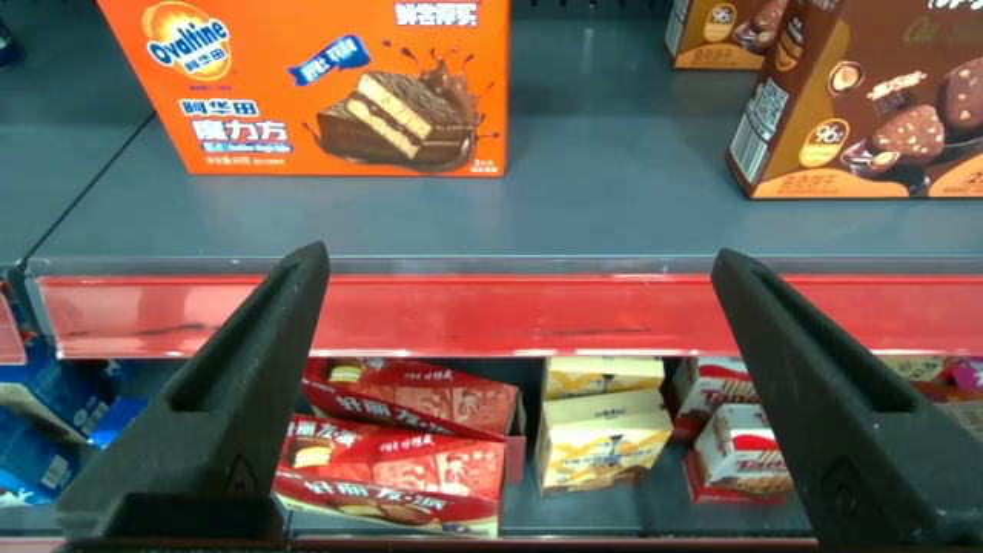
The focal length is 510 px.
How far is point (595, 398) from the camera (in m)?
0.518
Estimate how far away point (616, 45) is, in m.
0.415
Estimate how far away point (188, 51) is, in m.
0.255
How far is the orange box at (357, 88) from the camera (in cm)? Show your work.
Real span: about 19.3 cm
Opposite edges: (145, 88), (507, 88)
Span in pixels = 507 - 145 = 362 px
Depth = focal length * real span / span in pixels = 510 * 19.3 / 362 = 27.2 cm
